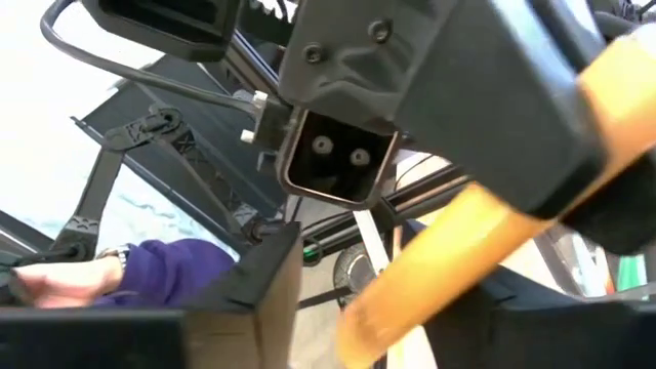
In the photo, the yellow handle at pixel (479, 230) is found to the right of the gripper.
